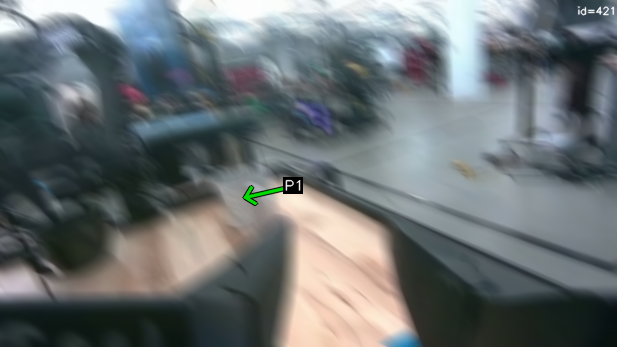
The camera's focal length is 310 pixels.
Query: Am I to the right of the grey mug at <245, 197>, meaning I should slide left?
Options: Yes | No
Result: Yes
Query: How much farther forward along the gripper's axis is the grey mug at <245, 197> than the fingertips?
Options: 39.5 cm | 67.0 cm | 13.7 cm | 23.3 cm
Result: 39.5 cm
